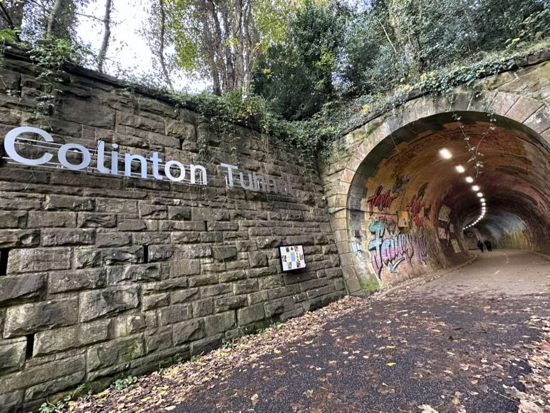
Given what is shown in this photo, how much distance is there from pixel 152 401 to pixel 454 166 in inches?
432

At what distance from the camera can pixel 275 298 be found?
16.4 ft

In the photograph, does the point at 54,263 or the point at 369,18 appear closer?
the point at 54,263

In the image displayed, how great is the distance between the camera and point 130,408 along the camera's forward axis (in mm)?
2650

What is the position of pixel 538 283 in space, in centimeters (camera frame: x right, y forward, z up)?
(646, 618, -189)

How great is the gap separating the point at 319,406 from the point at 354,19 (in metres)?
12.3

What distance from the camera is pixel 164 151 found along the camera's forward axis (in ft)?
14.4

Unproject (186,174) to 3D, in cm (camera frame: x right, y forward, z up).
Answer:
(-159, 453, 57)

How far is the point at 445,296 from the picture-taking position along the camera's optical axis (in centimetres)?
586

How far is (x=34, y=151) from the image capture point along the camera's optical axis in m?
3.27

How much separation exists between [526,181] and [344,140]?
817 cm

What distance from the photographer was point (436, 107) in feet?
18.7

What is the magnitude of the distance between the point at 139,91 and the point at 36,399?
4367 mm

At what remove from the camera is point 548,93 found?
443 centimetres

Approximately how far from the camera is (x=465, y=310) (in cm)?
452

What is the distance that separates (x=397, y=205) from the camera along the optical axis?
8.88m

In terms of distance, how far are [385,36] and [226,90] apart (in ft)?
21.1

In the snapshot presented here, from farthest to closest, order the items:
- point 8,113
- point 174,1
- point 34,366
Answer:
point 174,1 > point 8,113 > point 34,366

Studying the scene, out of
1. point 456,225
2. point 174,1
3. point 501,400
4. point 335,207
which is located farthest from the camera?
point 456,225

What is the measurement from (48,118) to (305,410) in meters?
4.71

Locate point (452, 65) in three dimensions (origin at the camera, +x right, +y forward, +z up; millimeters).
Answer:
(4056, 5770, 3227)

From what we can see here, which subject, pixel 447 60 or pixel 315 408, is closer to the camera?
pixel 315 408

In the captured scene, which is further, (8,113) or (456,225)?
(456,225)
